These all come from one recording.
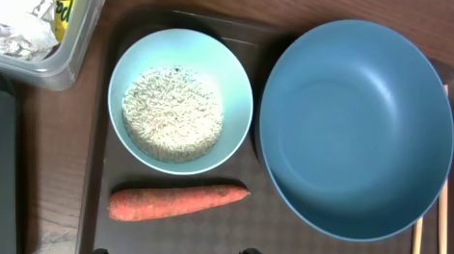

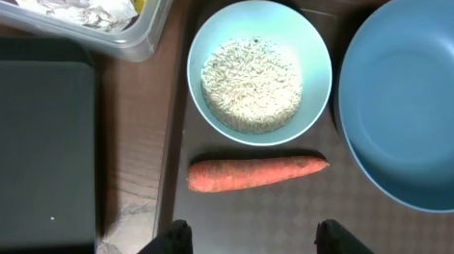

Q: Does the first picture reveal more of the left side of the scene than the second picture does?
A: no
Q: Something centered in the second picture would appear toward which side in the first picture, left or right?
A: left
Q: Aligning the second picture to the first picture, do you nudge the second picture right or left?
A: left
